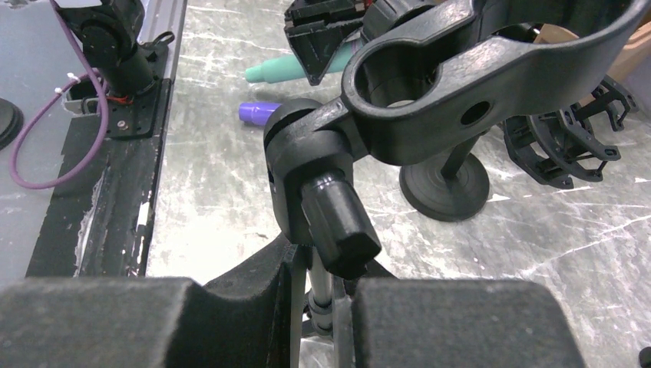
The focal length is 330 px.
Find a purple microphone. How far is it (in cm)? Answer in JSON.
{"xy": [256, 111], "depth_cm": 44.8}
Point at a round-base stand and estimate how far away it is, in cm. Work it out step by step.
Pixel: (448, 197)
Edges: (410, 203), (486, 172)
Apparent size = sqrt((486 - 410)^2 + (203 - 172)^2) = 82 px
Physical size ≈ 10.6 cm
Distance = focal length * physical size / apparent size = 330 * 10.6 / 82 = 42.7 cm
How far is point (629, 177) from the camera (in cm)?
43.2
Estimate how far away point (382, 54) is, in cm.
7.0
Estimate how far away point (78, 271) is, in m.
0.35
